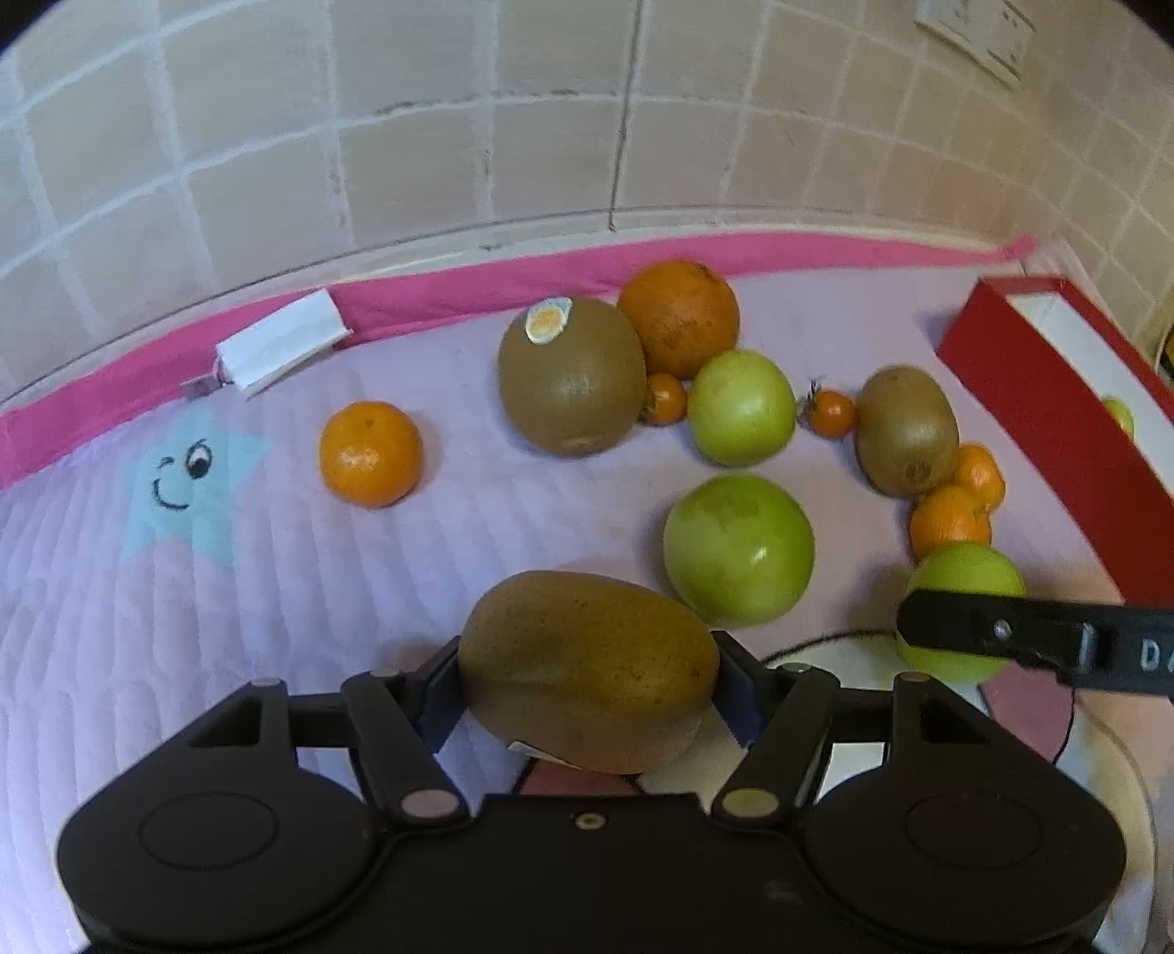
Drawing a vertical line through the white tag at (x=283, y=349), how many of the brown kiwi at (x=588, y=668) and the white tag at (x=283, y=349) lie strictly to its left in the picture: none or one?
none
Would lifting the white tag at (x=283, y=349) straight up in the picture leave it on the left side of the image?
yes
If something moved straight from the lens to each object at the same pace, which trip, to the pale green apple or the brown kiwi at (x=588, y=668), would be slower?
the pale green apple
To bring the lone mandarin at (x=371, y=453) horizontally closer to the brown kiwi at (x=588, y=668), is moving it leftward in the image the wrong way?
yes
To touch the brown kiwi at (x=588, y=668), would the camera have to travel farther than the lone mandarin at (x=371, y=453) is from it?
no
